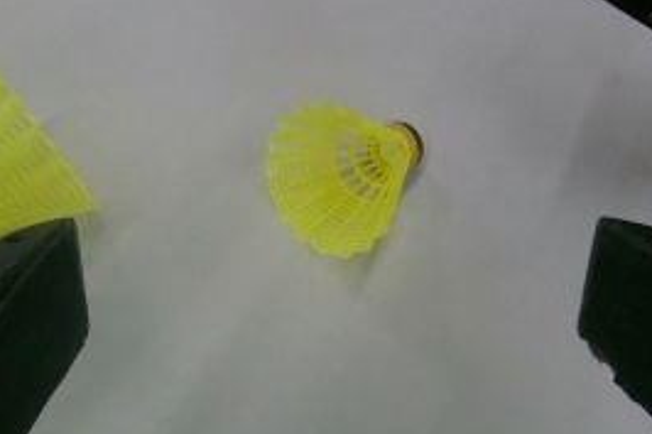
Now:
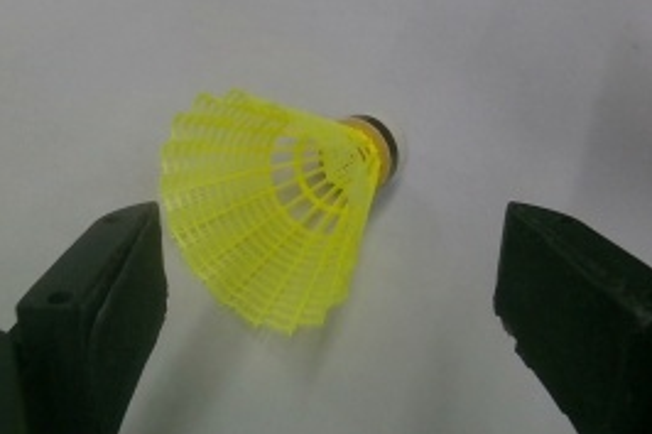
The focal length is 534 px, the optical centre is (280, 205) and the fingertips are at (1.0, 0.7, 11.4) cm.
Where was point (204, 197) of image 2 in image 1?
[292, 170]
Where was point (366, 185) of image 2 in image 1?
[400, 170]
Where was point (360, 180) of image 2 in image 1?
[396, 167]
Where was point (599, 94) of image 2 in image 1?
[586, 116]
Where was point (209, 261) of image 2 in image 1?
[293, 212]
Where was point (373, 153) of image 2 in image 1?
[406, 148]
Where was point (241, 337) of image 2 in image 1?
[313, 261]
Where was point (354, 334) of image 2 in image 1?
[388, 268]
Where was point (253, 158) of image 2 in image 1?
[327, 146]
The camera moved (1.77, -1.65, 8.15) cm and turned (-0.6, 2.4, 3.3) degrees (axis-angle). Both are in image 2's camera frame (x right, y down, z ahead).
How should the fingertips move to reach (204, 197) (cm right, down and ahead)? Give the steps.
Same point in image 1: (292, 170)
Lens distortion: small
Without the rotation = (292, 170) rotated by (0.6, -2.4, -3.3) degrees = (267, 164)
Parallax in x = 267 - 204 = 63 px
Pixels from centre = 267 - 280 = -13 px
Depth = (focal length * move right - pixels from centre * move ahead) / parallax = (534 * 1.77 - (-13) * 8.15) / 63 = (945.18 - (-105.95)) / 63 = 1051.13 / 63 = 16.7 cm
Right of the camera = (x - centre x) * depth / focal length = (204 - 280) * 16.7 / 534 = -2.4 cm
Down from the camera = (y - centre y) * depth / focal length = (197 - 205) * 16.7 / 534 = -0.3 cm
From the fingertips = (right, down, depth) - fingertips = (-2.4, -0.3, 16.7) - (1.0, 0.7, 11.4) = (-3.4, -1.0, 5.3) cm
Would closing now pinch that exact spot? no
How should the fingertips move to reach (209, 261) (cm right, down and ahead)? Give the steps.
Same point in image 1: (293, 212)
Lens distortion: small
Without the rotation = (293, 212) rotated by (0.6, -2.4, -3.3) degrees = (271, 206)
Parallax in x = 271 - 209 = 62 px
Pixels from centre = 271 - 280 = -9 px
Depth = (focal length * move right - pixels from centre * move ahead) / parallax = (534 * 1.77 - (-9) * 8.15) / 62 = (945.18 - (-73.35)) / 62 = 1018.53 / 62 = 16.4 cm
Right of the camera = (x - centre x) * depth / focal length = (209 - 280) * 16.4 / 534 = -2.2 cm
Down from the camera = (y - centre y) * depth / focal length = (261 - 205) * 16.4 / 534 = 1.7 cm
From the fingertips = (right, down, depth) - fingertips = (-2.2, 1.7, 16.4) - (1.0, 0.7, 11.4) = (-3.2, 1.0, 5.0) cm
Would closing now pinch that exact spot? no
